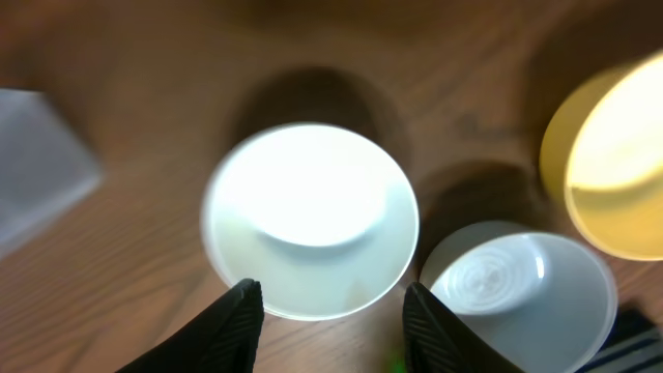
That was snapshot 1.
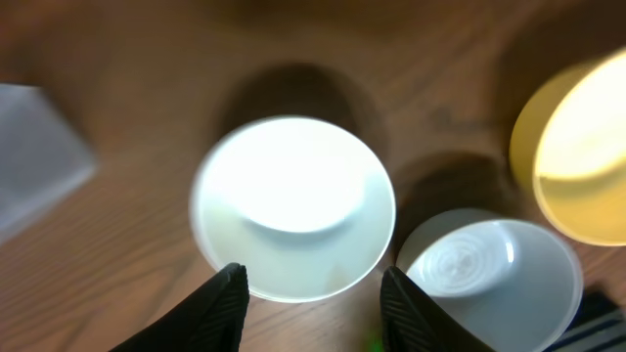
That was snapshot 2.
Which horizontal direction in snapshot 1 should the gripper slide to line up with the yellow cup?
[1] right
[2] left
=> [1] right
